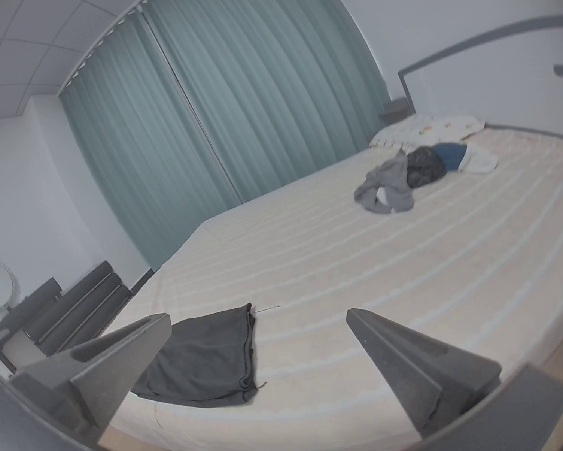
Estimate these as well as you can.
Estimate how far from the lens the spot at pixel [94, 217] is. Report lengths in m. Round it.
=> 1.6 m
I'd like the distance from the camera to the spot at pixel [321, 112]. Report lengths in m. Round it.
=> 1.5 m
I'd like the distance from the camera to the spot at pixel [197, 205]. Report lengths in m. Round it.
=> 1.9 m
the depth at the spot at pixel [358, 79], in m? Round it.
=> 1.4 m
Tell me if the spot at pixel [377, 343] is beyond 0.05 m from the camera.
=> yes
distance from camera to the spot at pixel [418, 223], in m? Round it.
=> 0.5 m
i need the depth for the spot at pixel [367, 250]
Report lengths in m. Round it.
=> 0.5 m
Please estimate how far the spot at pixel [358, 79] lies from the spot at pixel [377, 343]. Report lengths in m. Round it.
=> 2.0 m
